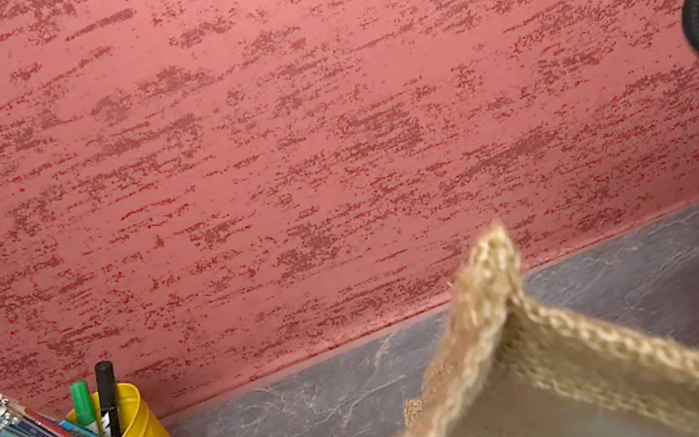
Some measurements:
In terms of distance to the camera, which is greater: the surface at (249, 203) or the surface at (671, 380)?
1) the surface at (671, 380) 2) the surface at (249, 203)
2
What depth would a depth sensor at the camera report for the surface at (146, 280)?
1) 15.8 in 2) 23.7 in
2
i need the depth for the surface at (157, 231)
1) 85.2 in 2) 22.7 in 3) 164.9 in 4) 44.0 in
2
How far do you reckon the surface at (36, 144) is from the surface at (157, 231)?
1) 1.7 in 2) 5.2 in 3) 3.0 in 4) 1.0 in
2
